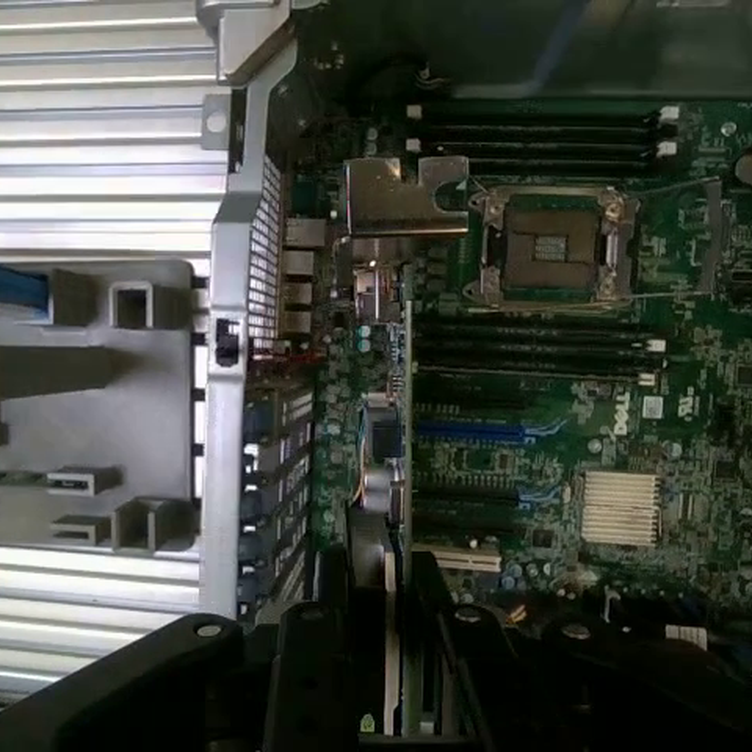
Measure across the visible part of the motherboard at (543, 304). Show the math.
Real size ≈ 30.5 cm
Edge pixels: (534, 592), (551, 100)
Size in pixels = √((551 - 534)² + (592 - 100)²) = 492 px
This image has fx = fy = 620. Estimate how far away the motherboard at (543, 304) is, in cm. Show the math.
Depth = focal length · real size / size in pixels = 620 · 30.5 / 492 = 38.4 cm
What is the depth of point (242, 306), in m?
0.26
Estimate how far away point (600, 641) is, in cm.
9.8
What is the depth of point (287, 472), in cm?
33.6
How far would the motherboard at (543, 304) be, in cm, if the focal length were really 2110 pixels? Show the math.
Depth = focal length · real size / size in pixels = 2110 · 30.5 / 492 = 130.8 cm
